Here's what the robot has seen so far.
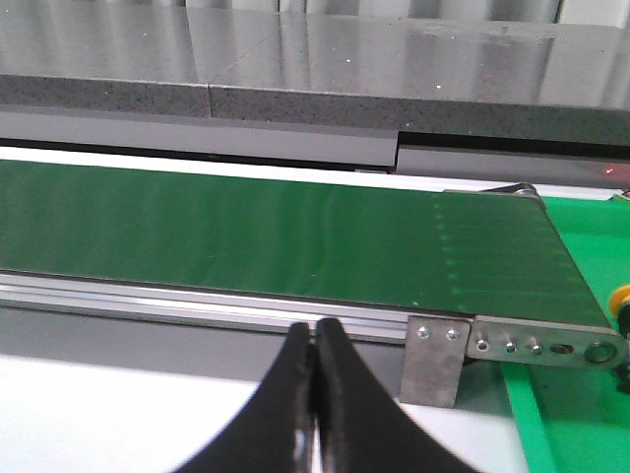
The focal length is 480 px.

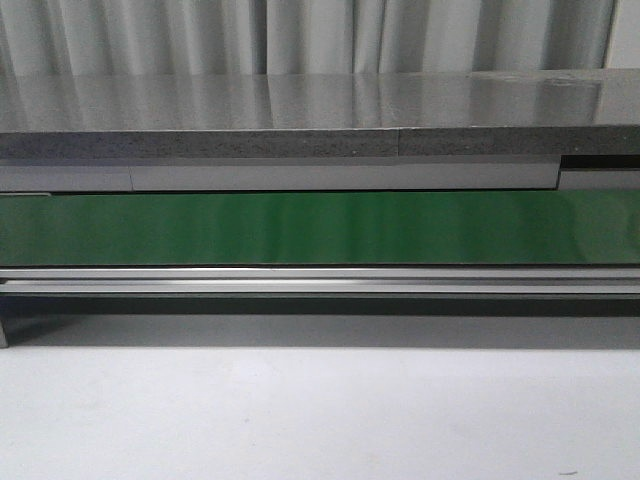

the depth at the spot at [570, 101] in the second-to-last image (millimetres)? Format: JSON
{"answer_mm": 538}
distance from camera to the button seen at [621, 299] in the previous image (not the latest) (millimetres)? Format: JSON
{"answer_mm": 360}
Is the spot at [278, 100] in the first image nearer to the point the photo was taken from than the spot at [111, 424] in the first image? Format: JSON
{"answer": false}
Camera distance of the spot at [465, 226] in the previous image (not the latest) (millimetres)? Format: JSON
{"answer_mm": 355}
